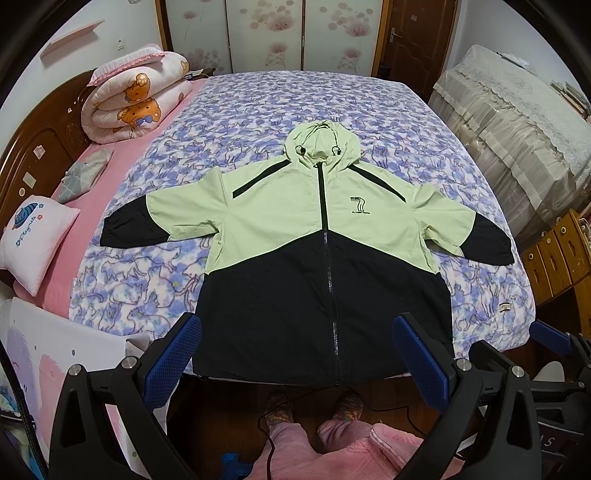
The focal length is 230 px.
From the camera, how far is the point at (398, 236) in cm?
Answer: 52.5
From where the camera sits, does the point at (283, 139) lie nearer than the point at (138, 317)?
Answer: No
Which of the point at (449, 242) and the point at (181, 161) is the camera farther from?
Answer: point at (181, 161)
